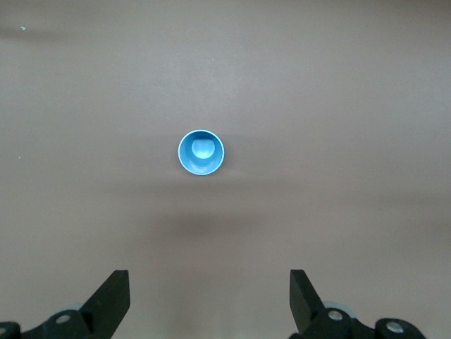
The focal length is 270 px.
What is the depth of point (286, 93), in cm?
56.3
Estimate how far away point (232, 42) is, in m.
0.538
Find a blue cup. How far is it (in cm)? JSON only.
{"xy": [201, 148], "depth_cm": 56.1}
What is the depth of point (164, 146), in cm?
56.8
